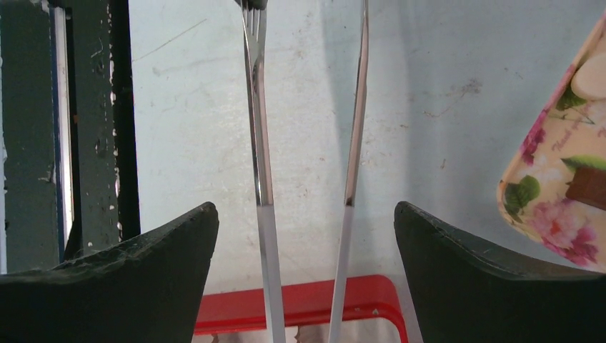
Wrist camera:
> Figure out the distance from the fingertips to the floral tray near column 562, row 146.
Roughly 0.175m
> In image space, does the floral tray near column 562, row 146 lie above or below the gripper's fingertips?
Above
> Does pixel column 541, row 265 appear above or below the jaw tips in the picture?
Below
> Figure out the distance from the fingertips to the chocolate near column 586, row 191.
Roughly 0.179m
